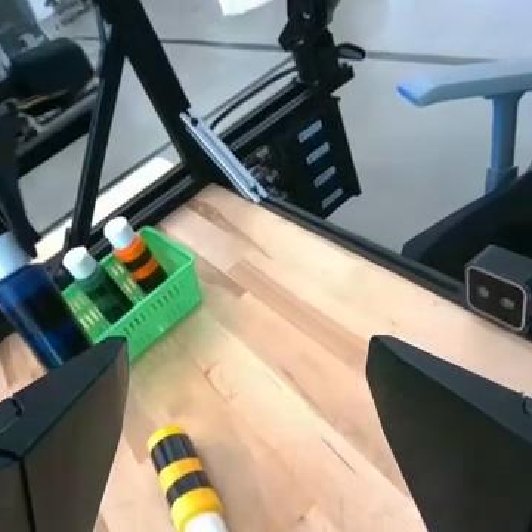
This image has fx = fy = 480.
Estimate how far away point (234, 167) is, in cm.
60.6
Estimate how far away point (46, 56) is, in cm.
25.8
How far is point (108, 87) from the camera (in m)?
0.567
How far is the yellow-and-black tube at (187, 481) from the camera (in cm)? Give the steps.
Physical size ~ 3.2 cm
Edge pixels: (163, 490), (206, 474)
Size in pixels = sqrt((206 - 163)**2 + (490 - 474)**2) = 46 px
Distance from the camera = focal length * physical size / size in pixels = 480 * 3.2 / 46 = 33.4 cm
